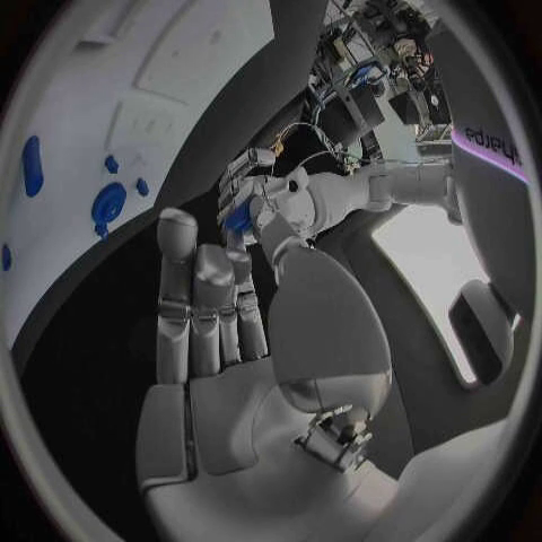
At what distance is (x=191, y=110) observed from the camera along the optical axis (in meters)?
0.170

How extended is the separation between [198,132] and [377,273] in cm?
205.4

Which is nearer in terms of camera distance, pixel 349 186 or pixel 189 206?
pixel 349 186

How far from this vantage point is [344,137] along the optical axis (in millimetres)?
896

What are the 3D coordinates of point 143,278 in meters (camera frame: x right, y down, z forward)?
(-0.530, 0.026, 0.531)

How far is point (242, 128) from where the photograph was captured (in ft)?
1.301

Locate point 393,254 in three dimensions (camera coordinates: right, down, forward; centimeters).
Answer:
(150.6, -15.3, 143.0)

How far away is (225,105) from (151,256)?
2.048ft

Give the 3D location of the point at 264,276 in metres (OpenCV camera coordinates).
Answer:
(-0.016, 0.038, 1.394)

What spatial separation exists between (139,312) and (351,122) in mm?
1538

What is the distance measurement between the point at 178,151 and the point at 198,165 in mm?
145

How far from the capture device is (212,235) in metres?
1.036

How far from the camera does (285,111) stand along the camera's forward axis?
1052 millimetres

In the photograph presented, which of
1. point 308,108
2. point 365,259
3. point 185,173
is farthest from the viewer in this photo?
point 365,259

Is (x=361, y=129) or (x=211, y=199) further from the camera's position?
(x=211, y=199)

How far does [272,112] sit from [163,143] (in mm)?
464

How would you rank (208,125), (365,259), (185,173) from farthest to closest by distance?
1. (365,259)
2. (185,173)
3. (208,125)

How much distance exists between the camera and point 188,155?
0.930 ft

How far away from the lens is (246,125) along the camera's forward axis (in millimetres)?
409

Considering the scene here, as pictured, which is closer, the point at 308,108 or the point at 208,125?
the point at 208,125

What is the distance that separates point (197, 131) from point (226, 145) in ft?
0.683

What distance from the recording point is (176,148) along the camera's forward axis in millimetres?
223

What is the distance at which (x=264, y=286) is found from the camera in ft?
4.323
